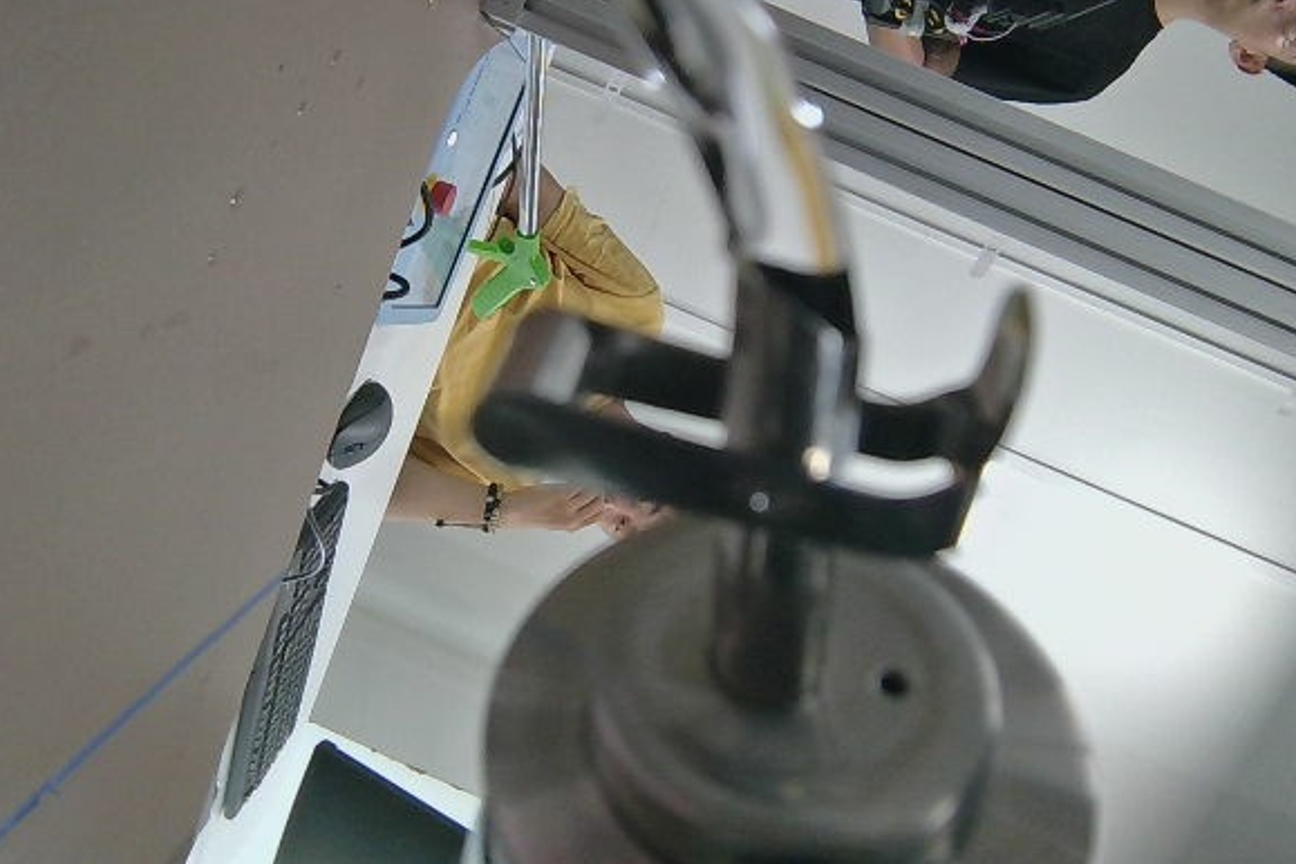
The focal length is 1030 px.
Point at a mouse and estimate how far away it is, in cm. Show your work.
Location: (361, 428)
Opposite edges: (341, 468), (382, 386)
Apparent size = sqrt((382 - 341)^2 + (468 - 386)^2) = 92 px
Physical size ≈ 9.1 cm
Distance from the camera = focal length * physical size / apparent size = 1030 * 9.1 / 92 = 101.9 cm
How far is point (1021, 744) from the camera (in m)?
0.159
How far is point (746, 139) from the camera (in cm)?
13.8
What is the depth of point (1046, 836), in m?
0.150
